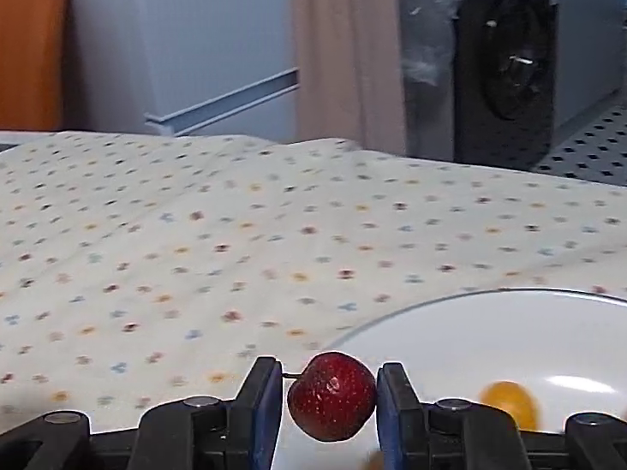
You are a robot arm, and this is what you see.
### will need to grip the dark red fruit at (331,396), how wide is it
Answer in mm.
My estimate is 17 millimeters.

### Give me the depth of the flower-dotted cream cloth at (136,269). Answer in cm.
Somewhere near 37.3 centimeters.

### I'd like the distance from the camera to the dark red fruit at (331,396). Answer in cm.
The depth is 12.8 centimeters.

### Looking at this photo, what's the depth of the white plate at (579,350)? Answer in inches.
The white plate at (579,350) sits about 9.8 inches away.

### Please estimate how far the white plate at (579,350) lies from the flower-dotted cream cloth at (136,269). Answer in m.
They're about 0.255 meters apart.

